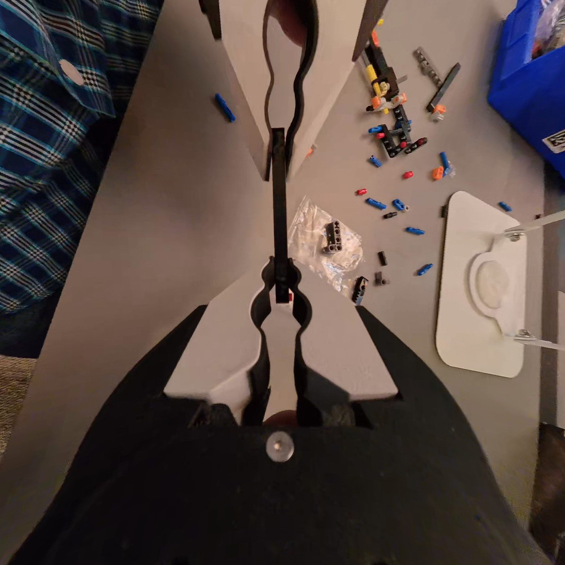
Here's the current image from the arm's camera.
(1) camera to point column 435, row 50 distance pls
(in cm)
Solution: 32.5 centimeters.
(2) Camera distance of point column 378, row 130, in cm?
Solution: 26.6 centimeters.
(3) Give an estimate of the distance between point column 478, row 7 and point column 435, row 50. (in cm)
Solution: 15.4 centimeters.
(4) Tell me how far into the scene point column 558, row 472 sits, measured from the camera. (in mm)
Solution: 305 millimeters.
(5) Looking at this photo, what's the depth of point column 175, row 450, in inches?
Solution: 1.9 inches.
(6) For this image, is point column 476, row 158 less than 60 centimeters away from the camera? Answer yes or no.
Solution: Yes.
